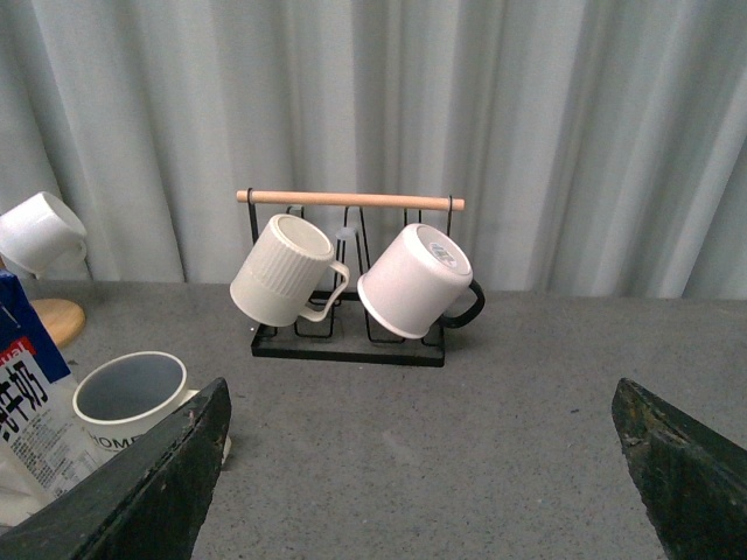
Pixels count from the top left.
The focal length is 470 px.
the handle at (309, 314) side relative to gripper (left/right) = left
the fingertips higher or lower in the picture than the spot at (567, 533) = higher
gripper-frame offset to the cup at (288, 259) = left 9.3 cm; down 13.7 cm; forward 33.3 cm
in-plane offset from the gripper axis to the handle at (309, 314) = left 8.1 cm; down 21.9 cm
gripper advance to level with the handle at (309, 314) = 35.9 cm
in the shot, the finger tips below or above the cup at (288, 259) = below
